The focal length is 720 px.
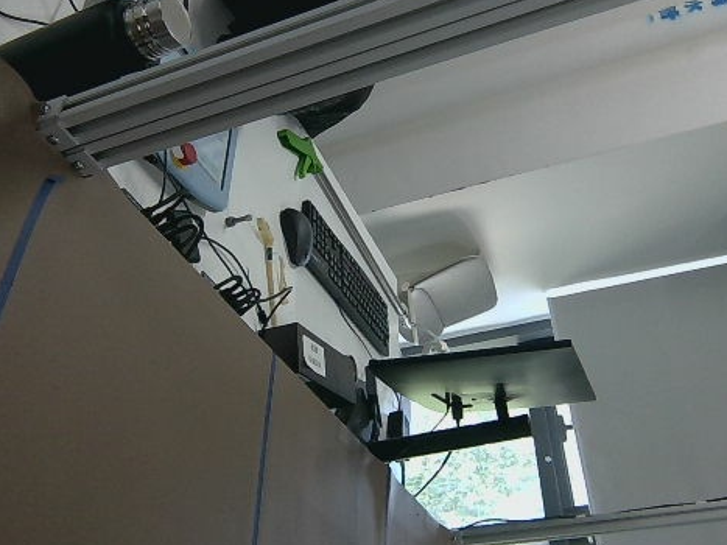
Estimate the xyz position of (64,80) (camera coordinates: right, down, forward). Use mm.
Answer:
(-259, -166, 618)

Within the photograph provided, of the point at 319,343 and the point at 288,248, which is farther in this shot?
the point at 288,248

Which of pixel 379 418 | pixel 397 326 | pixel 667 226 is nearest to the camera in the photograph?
pixel 379 418

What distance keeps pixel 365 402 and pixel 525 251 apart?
5.085ft

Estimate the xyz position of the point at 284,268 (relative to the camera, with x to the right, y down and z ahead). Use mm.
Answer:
(-139, -7, 1261)

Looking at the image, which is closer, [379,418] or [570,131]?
[379,418]

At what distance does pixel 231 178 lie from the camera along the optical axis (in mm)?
1076

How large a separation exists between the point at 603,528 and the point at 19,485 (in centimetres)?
117.3

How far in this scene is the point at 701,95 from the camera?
2.300 m

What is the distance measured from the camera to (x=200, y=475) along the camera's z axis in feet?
2.333

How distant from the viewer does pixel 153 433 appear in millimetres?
657

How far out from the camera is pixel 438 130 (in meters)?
2.645

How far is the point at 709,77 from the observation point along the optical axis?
2324 mm

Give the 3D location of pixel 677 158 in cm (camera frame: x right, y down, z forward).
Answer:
(101.8, -37.1, 236.2)

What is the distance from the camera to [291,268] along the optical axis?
1292 millimetres

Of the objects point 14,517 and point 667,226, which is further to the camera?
point 667,226

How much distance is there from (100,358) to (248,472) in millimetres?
259

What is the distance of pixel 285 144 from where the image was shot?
1.388 m

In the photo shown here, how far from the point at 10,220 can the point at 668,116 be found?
220.8cm

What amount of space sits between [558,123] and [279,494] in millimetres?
1937

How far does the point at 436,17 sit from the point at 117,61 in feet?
0.923

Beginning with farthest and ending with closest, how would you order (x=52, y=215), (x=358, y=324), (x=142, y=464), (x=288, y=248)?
(x=358, y=324) → (x=288, y=248) → (x=142, y=464) → (x=52, y=215)

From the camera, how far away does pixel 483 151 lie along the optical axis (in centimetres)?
252.5
